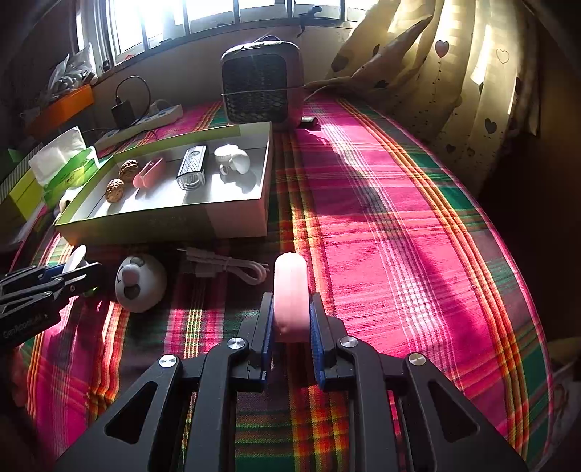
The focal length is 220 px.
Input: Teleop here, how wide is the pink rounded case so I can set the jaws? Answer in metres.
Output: approximately 0.018 metres
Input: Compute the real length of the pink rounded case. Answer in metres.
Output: approximately 0.047 metres
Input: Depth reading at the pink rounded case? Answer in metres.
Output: approximately 0.110 metres
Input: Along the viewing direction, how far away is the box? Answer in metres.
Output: approximately 0.142 metres
